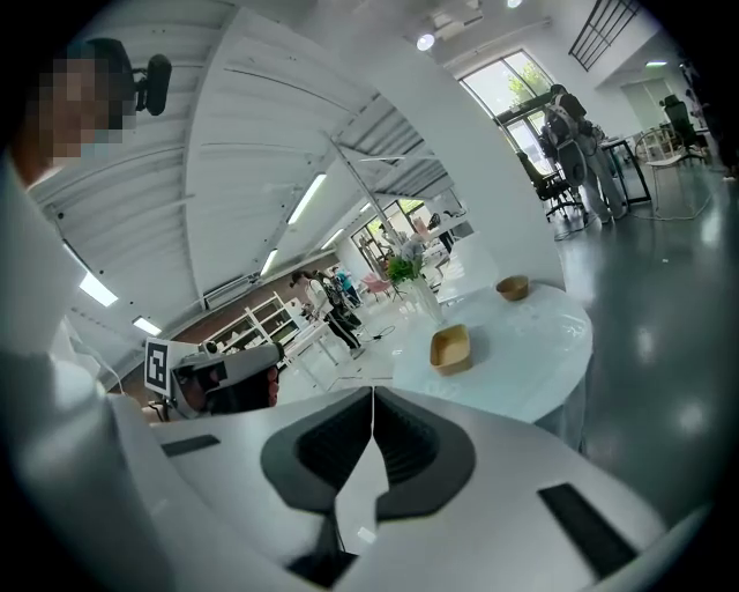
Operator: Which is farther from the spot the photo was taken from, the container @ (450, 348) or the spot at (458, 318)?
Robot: The spot at (458, 318) sits farther back.
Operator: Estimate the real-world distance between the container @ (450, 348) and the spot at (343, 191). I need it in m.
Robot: Somewhere around 3.930 m.
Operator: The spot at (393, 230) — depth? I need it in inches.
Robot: Close to 38.5 in.
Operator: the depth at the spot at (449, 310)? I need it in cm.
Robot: It's roughly 71.7 cm from the lens.
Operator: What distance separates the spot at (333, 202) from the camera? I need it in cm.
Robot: Estimated at 359.5 cm.
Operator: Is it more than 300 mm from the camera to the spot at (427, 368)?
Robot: yes
